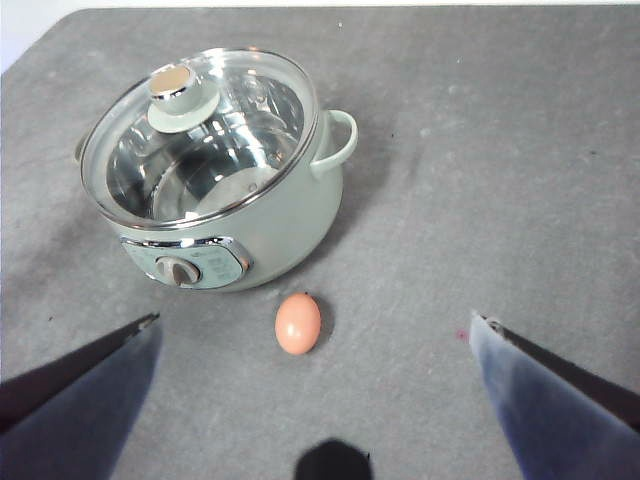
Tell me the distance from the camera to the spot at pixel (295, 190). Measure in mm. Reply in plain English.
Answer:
Roughly 398 millimeters.
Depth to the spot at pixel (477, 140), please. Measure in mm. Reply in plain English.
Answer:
Its depth is about 530 millimeters.
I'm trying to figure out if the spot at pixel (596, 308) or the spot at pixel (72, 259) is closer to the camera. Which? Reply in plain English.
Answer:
The spot at pixel (596, 308) is closest.
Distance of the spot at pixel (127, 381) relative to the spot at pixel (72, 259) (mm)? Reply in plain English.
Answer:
~524 millimeters
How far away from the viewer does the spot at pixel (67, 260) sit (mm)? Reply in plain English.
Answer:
It's 558 millimeters away.
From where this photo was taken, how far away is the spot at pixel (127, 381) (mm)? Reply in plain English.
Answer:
Maybe 106 millimeters.
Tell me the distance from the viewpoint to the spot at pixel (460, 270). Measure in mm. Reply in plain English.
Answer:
444 millimeters or so.
